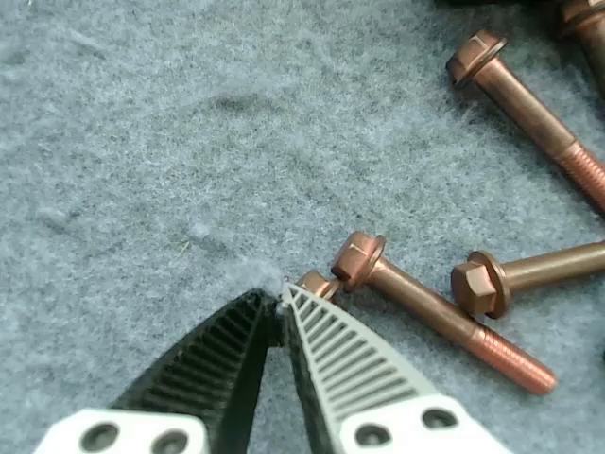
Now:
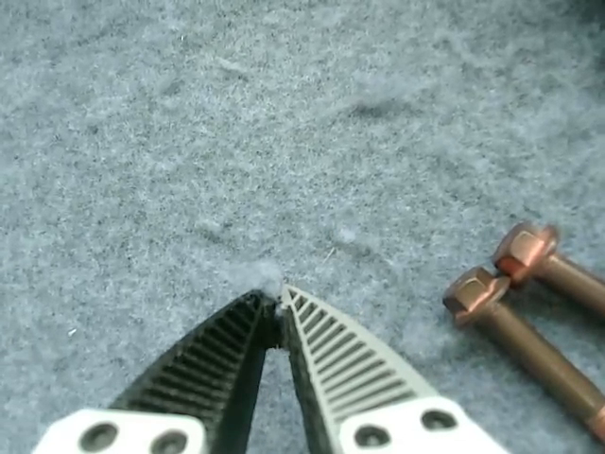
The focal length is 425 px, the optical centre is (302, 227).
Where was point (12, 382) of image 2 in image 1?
out of view
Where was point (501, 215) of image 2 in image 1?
[349, 215]
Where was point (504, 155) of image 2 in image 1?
[354, 158]
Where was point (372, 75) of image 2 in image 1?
[236, 68]
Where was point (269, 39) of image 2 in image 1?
[130, 16]
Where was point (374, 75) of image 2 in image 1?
[238, 68]
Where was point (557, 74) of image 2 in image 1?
[404, 85]
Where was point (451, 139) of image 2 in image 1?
[308, 139]
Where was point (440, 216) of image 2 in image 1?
[294, 213]
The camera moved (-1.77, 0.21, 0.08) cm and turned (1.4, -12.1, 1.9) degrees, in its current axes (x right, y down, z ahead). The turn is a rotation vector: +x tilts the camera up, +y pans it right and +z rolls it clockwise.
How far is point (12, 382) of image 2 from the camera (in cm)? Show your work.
Same point in image 1: out of view, so can't triangulate
Estimated depth ≈ 17.0 cm
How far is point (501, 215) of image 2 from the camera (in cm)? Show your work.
Same point in image 1: (349, 215)
Lens distortion: small
Without the rotation = (349, 215) rotated by (-1.4, 12.1, -1.9) degrees = (443, 222)
Disparity in x = 443 - 501 = -58 px
Pixels from centre = 443 - 302 = 141 px
Depth = (focal length * move right - pixels from centre * move ahead) / disparity = (425 * (-1.77) - 141 * 0.08) / (-58) = (-752.25 - 11.28) / (-58) = -763.53 / (-58) = 13.2 cm
